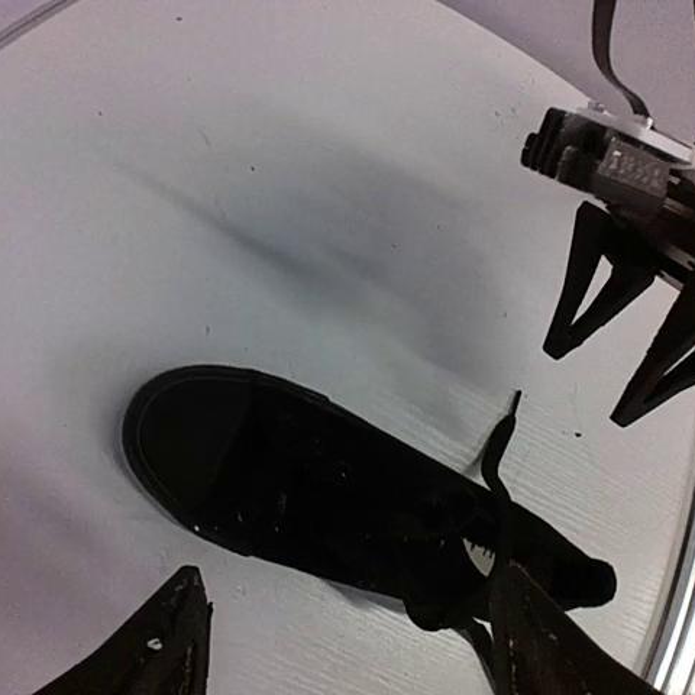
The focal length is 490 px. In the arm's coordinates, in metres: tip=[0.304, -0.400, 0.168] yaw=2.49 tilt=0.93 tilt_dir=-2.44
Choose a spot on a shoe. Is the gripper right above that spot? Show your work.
Shoe: at (283, 478)
Spot straight below the gripper: (272, 570)
Offset right in the image ≈ -0.002 m
Offset up in the image ≈ 0.041 m
Image right, in the arm's axes = (cos(yaw), sin(yaw)) = (cos(2.49), sin(2.49)) = (-0.795, 0.606)
Image up, in the arm's axes = (-sin(yaw), cos(yaw)) = (-0.606, -0.795)
Move = offset right × image right + offset up × image up = -0.002 × (-0.795, 0.606) + 0.041 × (-0.606, -0.795) = (-0.023, -0.034) m
New position = tip + move = (0.304, -0.400) + (-0.023, -0.034) = (0.281, -0.434) m
Distance to move = √((-0.023)² + (-0.034)²) = 0.041 m
Lined up (within 0.02 m)? 0.041 ≥ 0.02, so no
